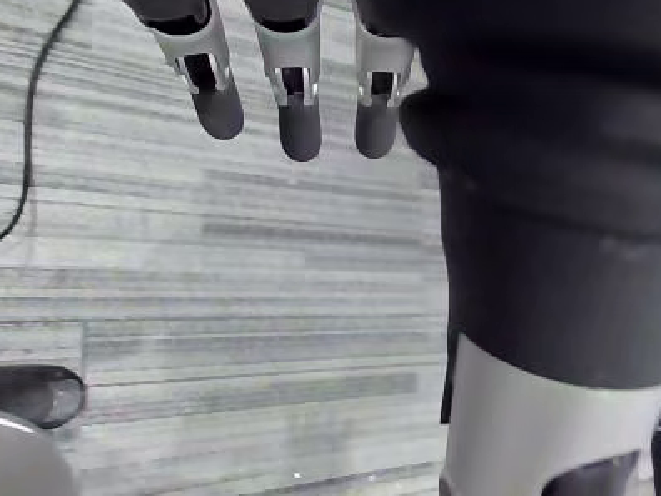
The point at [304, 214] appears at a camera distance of 29.2in.
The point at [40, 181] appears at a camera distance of 24.8in.
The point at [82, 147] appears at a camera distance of 25.5in.
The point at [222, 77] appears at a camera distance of 6.4in.
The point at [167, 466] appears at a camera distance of 24.8in.
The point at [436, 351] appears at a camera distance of 31.2in.
